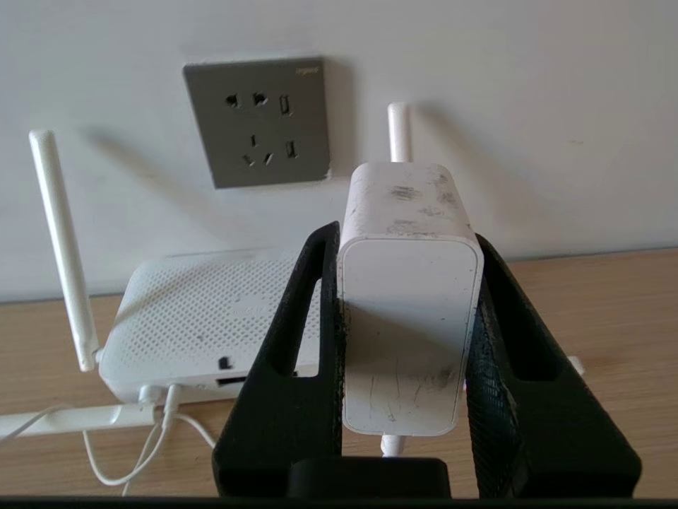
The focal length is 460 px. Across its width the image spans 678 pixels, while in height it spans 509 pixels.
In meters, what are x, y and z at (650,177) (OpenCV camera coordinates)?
(0.250, -0.062, 0.357)

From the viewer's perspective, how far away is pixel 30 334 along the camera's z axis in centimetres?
36.9

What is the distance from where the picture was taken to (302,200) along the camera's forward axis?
34.7 cm

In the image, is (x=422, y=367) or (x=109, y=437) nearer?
(x=422, y=367)

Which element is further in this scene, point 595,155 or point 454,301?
point 595,155

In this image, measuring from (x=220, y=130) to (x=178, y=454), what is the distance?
0.674 ft

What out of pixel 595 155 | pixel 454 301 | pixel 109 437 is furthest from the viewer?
pixel 595 155

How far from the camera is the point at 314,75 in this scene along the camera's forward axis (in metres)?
0.28

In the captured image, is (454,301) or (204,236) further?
(204,236)

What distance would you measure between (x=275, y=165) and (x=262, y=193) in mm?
31

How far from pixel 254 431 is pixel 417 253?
0.04m

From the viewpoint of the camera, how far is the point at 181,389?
0.30m

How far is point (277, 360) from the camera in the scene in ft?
0.28

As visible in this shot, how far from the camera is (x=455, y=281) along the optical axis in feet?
0.30

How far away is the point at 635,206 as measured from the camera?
0.37 m

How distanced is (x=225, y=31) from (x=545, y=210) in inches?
10.60

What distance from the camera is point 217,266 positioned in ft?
1.20

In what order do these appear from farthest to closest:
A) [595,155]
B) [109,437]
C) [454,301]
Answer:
1. [595,155]
2. [109,437]
3. [454,301]

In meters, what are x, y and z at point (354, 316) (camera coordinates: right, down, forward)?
(0.003, 0.013, 0.096)

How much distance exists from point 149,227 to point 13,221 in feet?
0.33

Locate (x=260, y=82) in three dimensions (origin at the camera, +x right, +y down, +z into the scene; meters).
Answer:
(-0.048, -0.105, 0.284)

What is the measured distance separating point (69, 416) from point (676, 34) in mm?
468

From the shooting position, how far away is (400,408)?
0.364 ft
